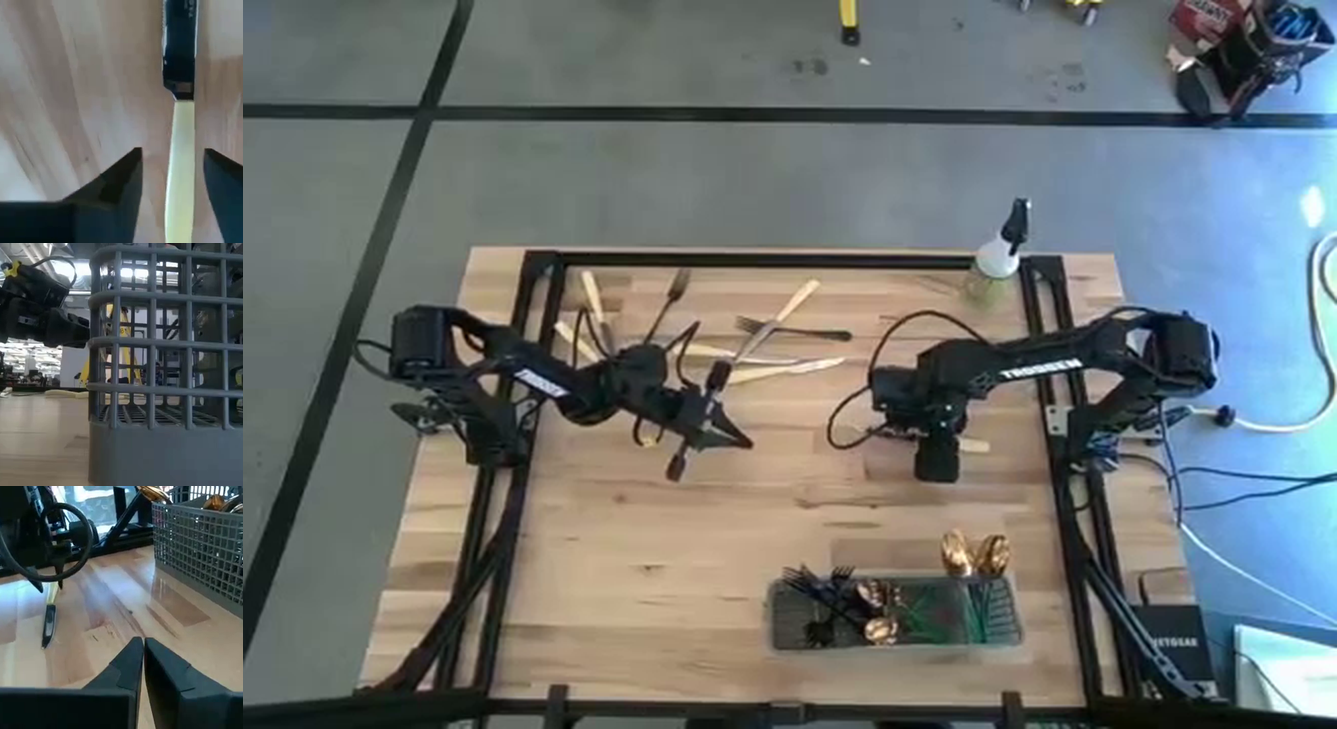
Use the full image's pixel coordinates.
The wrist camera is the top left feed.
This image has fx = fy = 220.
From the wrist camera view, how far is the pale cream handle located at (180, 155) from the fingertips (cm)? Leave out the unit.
0.5

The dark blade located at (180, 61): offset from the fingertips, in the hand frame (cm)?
0.1 right; 4.6 up; 0.4 forward

